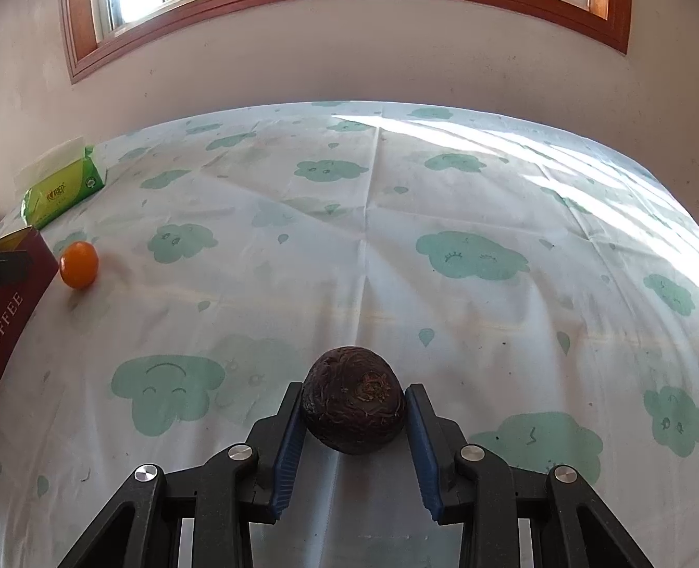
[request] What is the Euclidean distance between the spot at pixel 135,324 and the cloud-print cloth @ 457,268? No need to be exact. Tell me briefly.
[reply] Best guess: 19 cm.
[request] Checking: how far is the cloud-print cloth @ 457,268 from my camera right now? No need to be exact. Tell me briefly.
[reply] It's about 18 cm away.
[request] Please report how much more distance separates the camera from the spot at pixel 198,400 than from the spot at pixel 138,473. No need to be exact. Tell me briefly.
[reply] Just about 7 cm.
